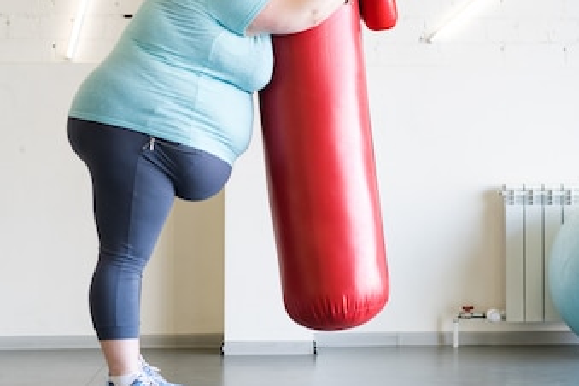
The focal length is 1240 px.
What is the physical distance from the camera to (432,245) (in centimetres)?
543

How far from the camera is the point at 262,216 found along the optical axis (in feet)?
17.1

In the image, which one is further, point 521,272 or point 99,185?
point 521,272

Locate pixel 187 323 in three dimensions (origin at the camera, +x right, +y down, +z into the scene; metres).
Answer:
(-0.44, 0.56, 5.47)

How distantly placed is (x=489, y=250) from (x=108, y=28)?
6.34 ft

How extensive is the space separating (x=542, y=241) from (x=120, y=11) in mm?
2098

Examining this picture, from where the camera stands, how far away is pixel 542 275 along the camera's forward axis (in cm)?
531

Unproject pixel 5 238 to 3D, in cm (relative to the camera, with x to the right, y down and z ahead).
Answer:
(-121, 19, 543)

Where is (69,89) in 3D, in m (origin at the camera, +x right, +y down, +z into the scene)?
(-0.95, -0.45, 5.45)

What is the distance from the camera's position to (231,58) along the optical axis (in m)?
3.21

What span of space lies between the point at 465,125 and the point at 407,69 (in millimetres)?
357

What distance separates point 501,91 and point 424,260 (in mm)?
819

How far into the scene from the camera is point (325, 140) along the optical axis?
3142mm

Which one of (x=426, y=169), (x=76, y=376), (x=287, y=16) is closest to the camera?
(x=287, y=16)

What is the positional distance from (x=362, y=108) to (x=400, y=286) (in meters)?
2.28

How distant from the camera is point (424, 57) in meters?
5.44

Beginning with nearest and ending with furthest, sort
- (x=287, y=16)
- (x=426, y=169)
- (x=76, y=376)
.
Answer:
(x=287, y=16), (x=76, y=376), (x=426, y=169)

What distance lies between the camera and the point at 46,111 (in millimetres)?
5448

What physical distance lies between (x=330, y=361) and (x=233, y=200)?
0.79m

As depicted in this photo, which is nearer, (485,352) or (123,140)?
(123,140)

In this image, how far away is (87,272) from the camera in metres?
5.43

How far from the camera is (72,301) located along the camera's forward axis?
5.43m

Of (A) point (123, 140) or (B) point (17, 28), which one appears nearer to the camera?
(A) point (123, 140)
